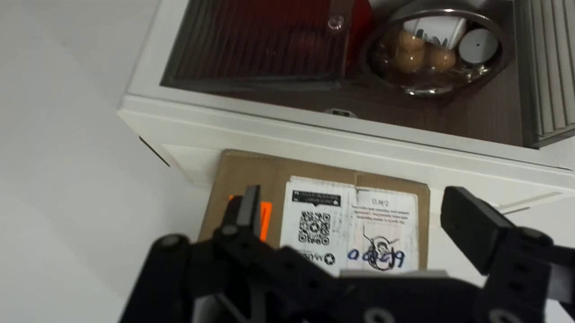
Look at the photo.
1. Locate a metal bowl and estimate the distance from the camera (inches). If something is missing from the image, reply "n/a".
(422, 89), 23.4 inches
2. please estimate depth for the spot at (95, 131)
26.8 inches
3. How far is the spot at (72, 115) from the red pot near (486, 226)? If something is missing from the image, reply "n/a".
n/a
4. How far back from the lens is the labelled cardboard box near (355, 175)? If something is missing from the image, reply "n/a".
15.3 inches
